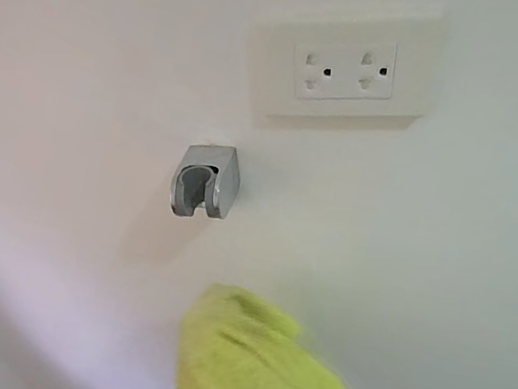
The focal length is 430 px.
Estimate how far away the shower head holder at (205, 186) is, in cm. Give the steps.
Opposite edges: (211, 145), (211, 218)
Physical size ≈ 6.1 cm
Apparent size = 218 - 145 = 73 px
Distance from the camera = focal length * physical size / apparent size = 430 * 6.1 / 73 = 35.9 cm
